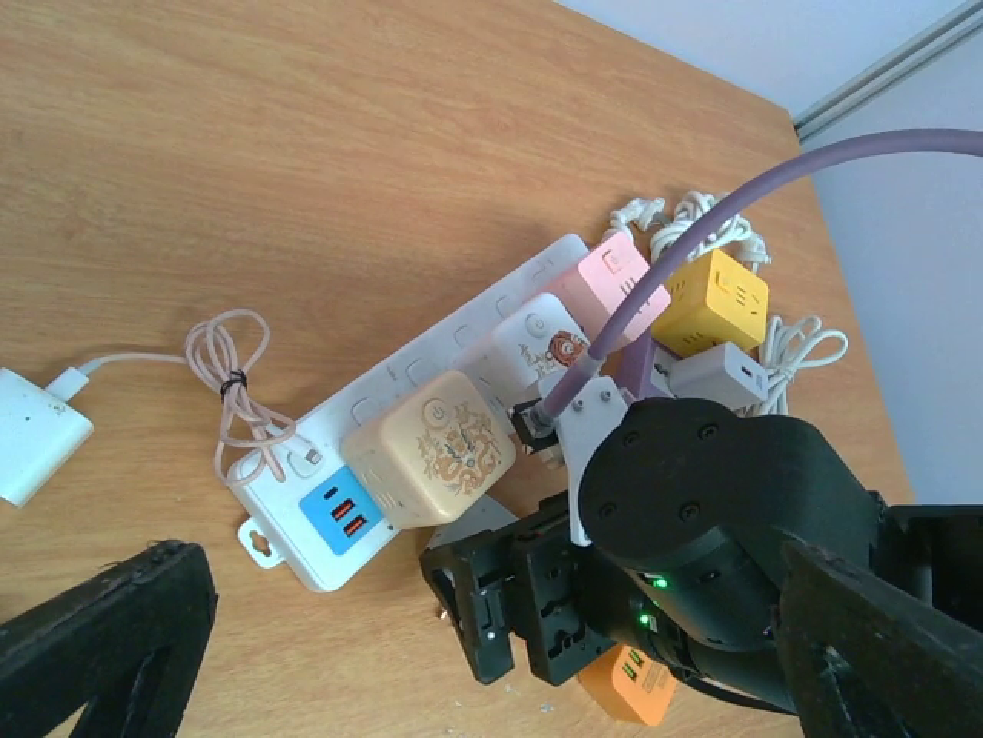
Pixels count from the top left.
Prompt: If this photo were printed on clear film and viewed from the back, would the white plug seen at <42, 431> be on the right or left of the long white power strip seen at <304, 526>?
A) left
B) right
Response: B

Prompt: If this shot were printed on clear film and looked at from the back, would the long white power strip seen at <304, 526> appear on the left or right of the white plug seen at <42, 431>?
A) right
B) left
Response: B

